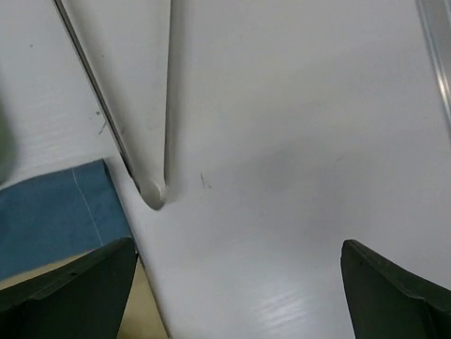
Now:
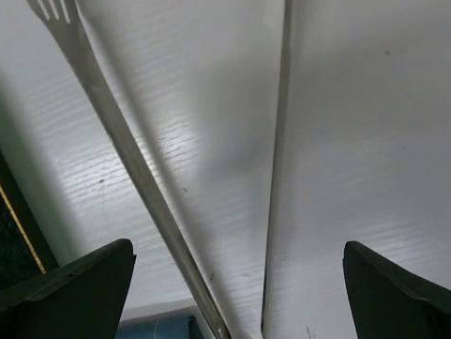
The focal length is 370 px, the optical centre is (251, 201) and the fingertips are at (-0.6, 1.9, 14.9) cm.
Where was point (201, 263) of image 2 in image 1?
[113, 114]
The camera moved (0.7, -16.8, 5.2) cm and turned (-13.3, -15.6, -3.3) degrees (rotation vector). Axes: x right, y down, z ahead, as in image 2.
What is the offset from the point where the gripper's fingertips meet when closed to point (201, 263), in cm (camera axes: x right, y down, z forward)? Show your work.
Same point in image 1: (113, 114)
Lens distortion: small
Corrected for the turn = (113, 114) rotated by (13.3, 15.6, 3.3) degrees = (221, 19)
Disparity in y = 19 - 263 = -244 px
Pixels from centre = 19 - 201 = -182 px
Depth = (focal length × move down - pixels from centre × move ahead) / disparity = (370 × (-16.8) - (-182) × 5.2) / (-244) = (-6216 - (-946.4)) / (-244) = -5269.6 / (-244) = 21.6 cm
Right of the camera = (x - centre x) × depth / focal length = (201 - 251) × 21.6 / 370 = -2.9 cm
Down from the camera = (y - centre y) × depth / focal length = (263 - 201) × 21.6 / 370 = 3.6 cm
From the fingertips = (right, down, depth) - fingertips = (-2.9, 3.6, 21.6) - (-0.6, 1.9, 14.9) = (-2.3, 1.7, 6.7) cm
Between the fingers? no
